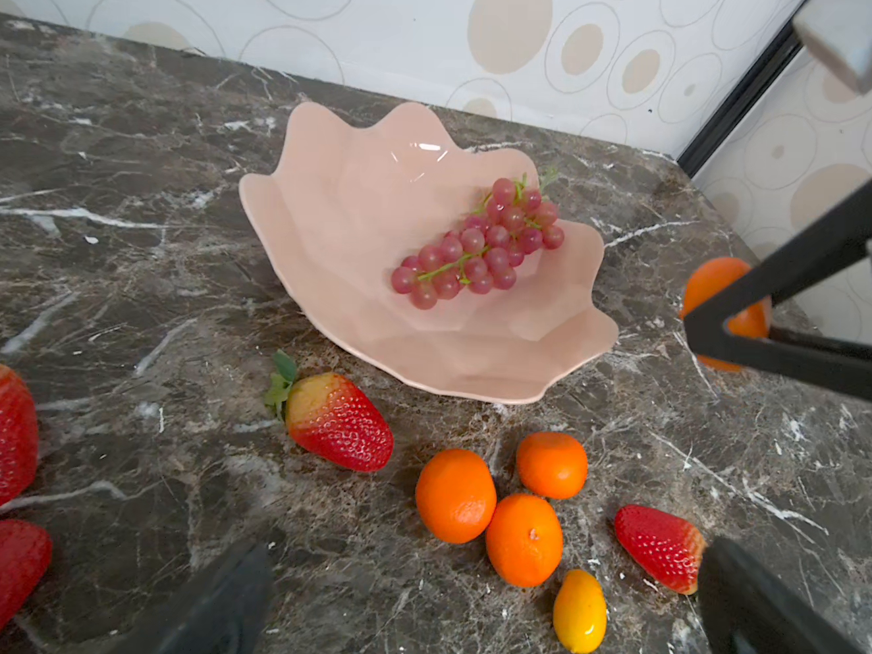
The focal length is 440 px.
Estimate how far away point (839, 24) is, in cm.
14.7
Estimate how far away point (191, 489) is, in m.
0.207
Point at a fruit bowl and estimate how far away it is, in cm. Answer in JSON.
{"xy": [365, 193], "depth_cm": 34.1}
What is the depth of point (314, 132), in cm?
30.3
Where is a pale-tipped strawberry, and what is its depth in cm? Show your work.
Location: (335, 423)
Edge pixels: (270, 387), (393, 445)
Apparent size = sqrt((393 - 270)^2 + (445 - 387)^2) = 136 px
Physical size: about 7.0 cm
Depth = focal length * physical size / apparent size = 440 * 7.0 / 136 = 22.6 cm
